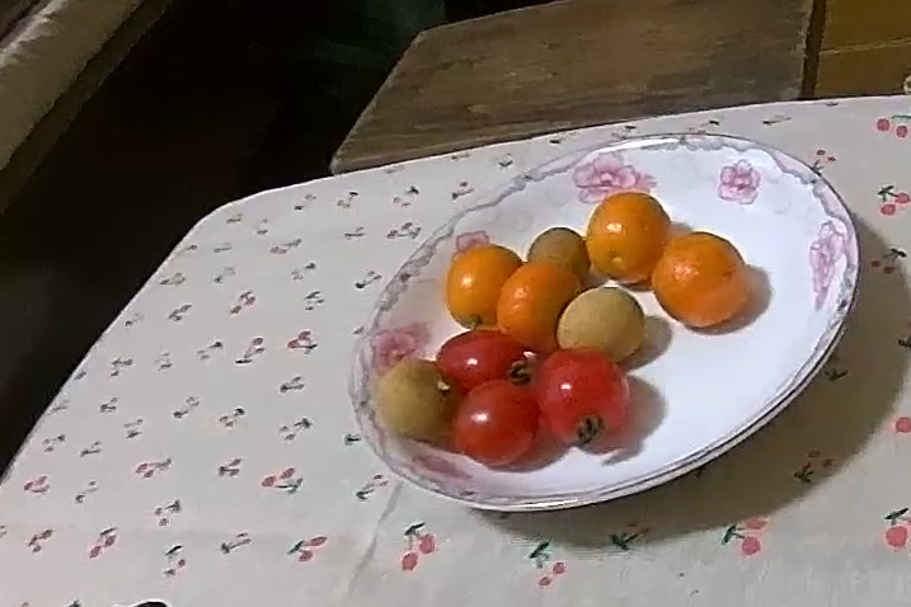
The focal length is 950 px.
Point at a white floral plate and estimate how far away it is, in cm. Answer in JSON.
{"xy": [705, 391], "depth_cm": 31.4}
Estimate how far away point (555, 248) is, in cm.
36.1
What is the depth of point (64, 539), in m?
0.397
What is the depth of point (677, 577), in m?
0.280
